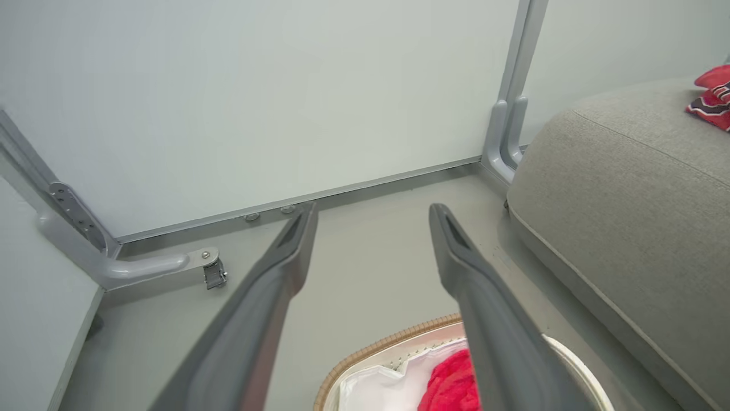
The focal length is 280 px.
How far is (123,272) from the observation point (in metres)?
0.489

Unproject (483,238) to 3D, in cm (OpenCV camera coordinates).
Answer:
(27.2, 9.9, 64.2)

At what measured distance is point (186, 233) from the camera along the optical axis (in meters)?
0.693

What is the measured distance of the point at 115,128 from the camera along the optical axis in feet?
1.513

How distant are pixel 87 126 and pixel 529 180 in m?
0.766

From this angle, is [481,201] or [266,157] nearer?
[266,157]

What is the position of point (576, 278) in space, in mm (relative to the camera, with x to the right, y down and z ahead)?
(343, 136, 443)

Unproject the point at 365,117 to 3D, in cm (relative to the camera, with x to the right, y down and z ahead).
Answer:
(-0.1, -16.8, 60.0)

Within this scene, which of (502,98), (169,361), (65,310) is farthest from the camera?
(502,98)

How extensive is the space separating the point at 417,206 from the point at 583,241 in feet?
1.232

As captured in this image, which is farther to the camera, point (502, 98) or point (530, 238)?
point (502, 98)

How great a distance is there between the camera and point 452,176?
0.825 m

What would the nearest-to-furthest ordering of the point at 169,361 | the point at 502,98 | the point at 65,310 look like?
the point at 65,310
the point at 169,361
the point at 502,98

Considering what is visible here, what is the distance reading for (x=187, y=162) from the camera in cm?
53.6

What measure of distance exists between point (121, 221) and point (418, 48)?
0.706 metres

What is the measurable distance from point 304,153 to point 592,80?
0.804 m

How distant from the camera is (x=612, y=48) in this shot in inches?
27.62

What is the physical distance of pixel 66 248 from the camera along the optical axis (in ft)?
1.374

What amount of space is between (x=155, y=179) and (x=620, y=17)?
111.8cm

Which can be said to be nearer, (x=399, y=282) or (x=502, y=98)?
(x=399, y=282)

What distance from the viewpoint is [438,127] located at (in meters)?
0.676

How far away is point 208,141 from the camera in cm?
52.7

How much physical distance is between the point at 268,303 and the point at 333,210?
673mm
